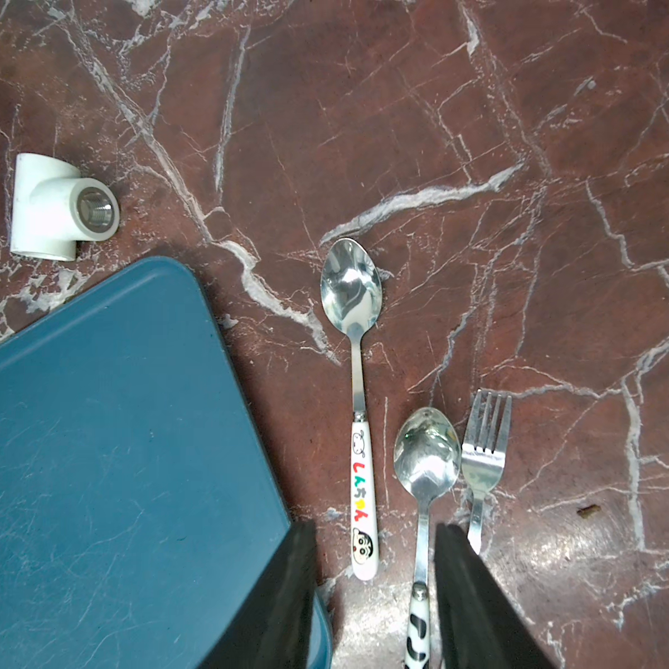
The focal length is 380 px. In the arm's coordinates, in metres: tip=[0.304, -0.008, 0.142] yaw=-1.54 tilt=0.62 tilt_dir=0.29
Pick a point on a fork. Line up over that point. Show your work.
Fork: pixel (486, 428)
Going straight down, the gripper lands at: (411, 461)
Offset right in the picture ≈ 0.041 m
Offset up in the picture ≈ 0.015 m
Picture right, in the arm's axes = (cos(yaw), sin(yaw)) = (cos(-1.54), sin(-1.54)) = (0.031, -1.000)
Picture up, in the arm's axes = (-sin(yaw), cos(yaw)) = (1.000, 0.031)
Move = offset right · picture right + offset up · picture up = 0.041 · (0.031, -1.000) + 0.015 · (1.000, 0.031) = (0.016, -0.041) m
Goal = tip + move = (0.304, -0.008) + (0.016, -0.041) = (0.320, -0.049) m
Length of the move = √(0.016² + (-0.041)²) = 0.044 m
Lined up already (within 0.02 m)? 0.044 ≥ 0.02, so no
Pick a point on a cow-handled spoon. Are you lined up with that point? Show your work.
Cow-handled spoon: pixel (349, 272)
Going straight down, the gripper lands at: (411, 461)
Offset right in the picture ≈ -0.034 m
Offset up in the picture ≈ 0.097 m
Picture right, in the arm's axes = (cos(yaw), sin(yaw)) = (cos(-1.54), sin(-1.54)) = (0.031, -1.000)
Picture up, in the arm's axes = (-sin(yaw), cos(yaw)) = (1.000, 0.031)
Move = offset right · picture right + offset up · picture up = -0.034 · (0.031, -1.000) + 0.097 · (1.000, 0.031) = (0.096, 0.037) m
Goal = tip + move = (0.304, -0.008) + (0.096, 0.037) = (0.400, 0.029) m
Length of the move = √(0.096² + 0.037²) = 0.103 m
Lined up (within 0.02 m)? 0.103 ≥ 0.02, so no
